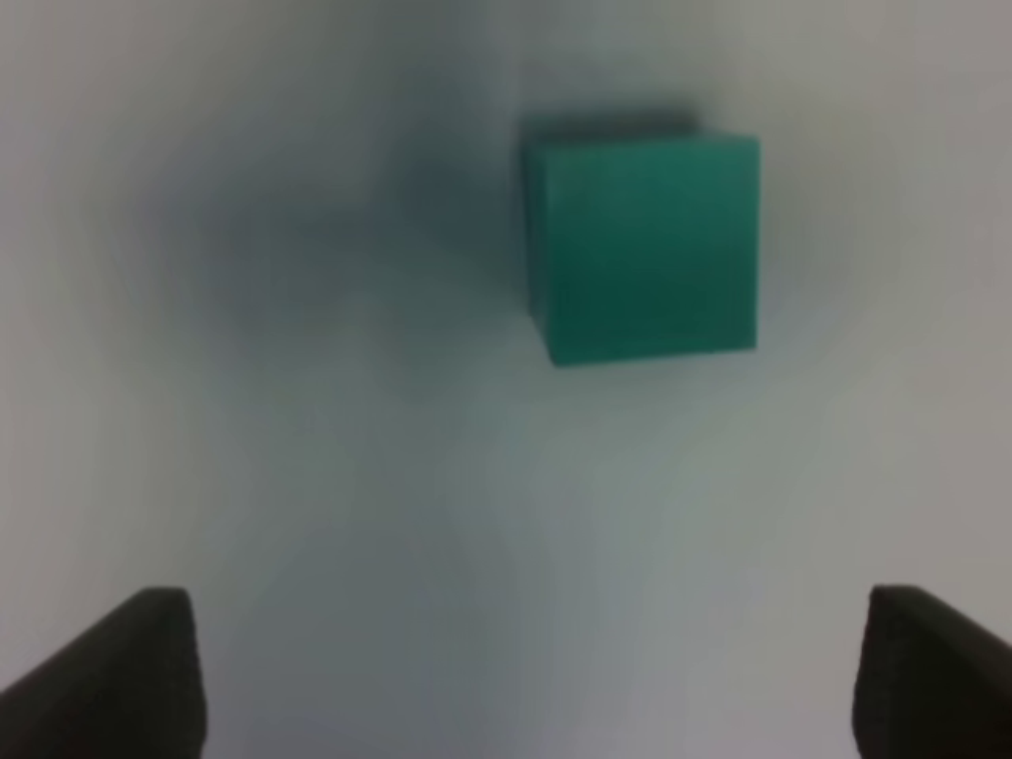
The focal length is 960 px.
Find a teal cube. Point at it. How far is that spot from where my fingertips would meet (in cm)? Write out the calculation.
Where the fingertips would meet: at (541, 619), depth ≈ 12.4 cm
Teal cube: at (641, 220), depth ≈ 16.5 cm
Forward = object depth - fingertip depth = 16.5 - 12.4 = 4.1 cm
Right of the fingertips ≈ 1.8 cm
Down from the fingertips ≈ -5.9 cm
Distance = √(forward² + right² + down²) = √(4.1² + 1.8² + (-5.9)²) = 7.4 cm
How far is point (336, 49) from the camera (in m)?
0.17
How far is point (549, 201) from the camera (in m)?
0.16
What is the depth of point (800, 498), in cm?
19.7
